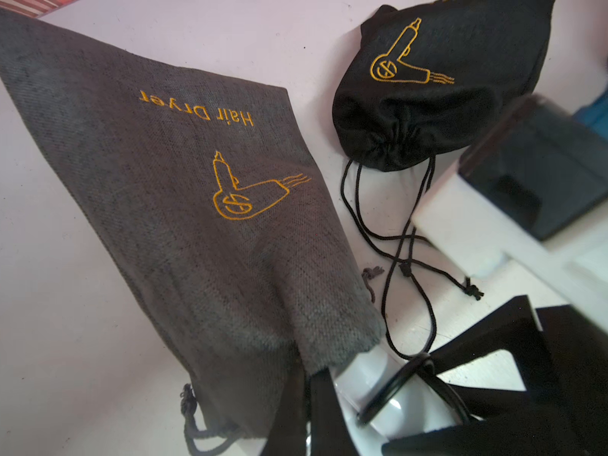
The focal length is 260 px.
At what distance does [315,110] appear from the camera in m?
0.28

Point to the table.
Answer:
(18, 256)

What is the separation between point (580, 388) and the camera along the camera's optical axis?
0.277 ft

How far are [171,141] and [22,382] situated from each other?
0.728 feet

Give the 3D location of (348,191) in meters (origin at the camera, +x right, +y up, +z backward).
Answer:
(0.045, 0.034, -0.255)

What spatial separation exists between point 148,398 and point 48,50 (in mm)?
227

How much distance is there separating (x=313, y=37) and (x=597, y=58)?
13.75 inches

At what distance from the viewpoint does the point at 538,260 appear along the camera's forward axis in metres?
0.07

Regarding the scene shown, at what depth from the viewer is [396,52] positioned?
22.9cm

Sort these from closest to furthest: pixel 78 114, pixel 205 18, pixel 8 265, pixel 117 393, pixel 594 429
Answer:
1. pixel 594 429
2. pixel 78 114
3. pixel 117 393
4. pixel 8 265
5. pixel 205 18

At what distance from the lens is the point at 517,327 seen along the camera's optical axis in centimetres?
12.0

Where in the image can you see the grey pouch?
(186,205)

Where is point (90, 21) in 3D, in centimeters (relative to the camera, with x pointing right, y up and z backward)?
(-25.5, 23.2, -30.4)

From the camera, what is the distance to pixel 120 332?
0.22 m

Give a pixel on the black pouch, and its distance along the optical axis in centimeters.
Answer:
(434, 90), 20.7 centimeters

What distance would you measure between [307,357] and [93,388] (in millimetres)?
224

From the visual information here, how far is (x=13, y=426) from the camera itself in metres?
0.20

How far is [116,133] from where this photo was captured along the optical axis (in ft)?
0.46

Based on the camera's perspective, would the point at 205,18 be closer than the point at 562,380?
No

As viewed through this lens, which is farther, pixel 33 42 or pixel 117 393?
pixel 117 393
